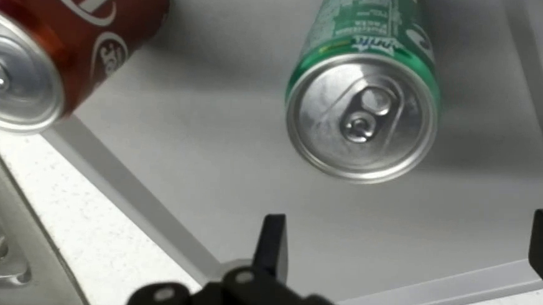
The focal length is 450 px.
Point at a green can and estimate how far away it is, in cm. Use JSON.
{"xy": [362, 89], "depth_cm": 15.2}
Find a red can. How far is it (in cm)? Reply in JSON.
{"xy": [38, 24], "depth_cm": 15.8}
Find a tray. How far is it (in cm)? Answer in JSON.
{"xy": [409, 245], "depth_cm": 34.7}
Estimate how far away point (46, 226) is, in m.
0.385
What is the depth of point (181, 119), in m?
0.296
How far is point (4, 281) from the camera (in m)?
0.441
